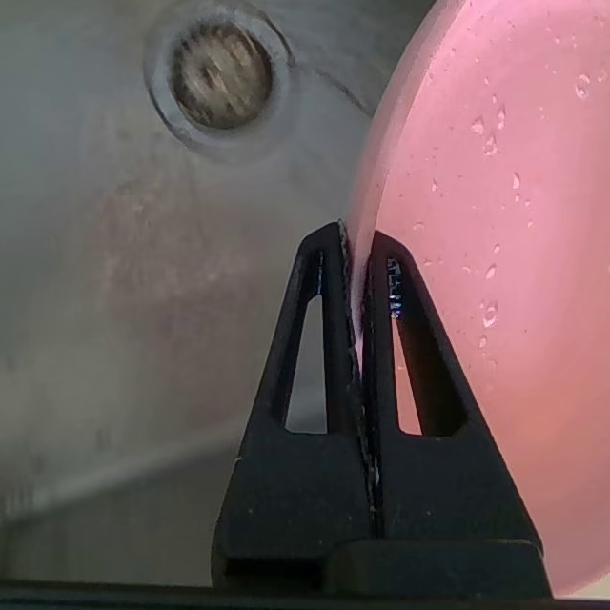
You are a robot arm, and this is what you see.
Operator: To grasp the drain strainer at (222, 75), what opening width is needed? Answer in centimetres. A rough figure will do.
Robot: 8 cm
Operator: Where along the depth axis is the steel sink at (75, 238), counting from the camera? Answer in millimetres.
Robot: 441 mm
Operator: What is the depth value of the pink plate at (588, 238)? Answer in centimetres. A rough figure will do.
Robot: 19 cm
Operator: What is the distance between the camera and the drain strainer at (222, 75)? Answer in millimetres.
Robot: 486 mm
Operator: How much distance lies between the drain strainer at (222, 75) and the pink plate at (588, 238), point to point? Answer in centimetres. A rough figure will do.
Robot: 36 cm
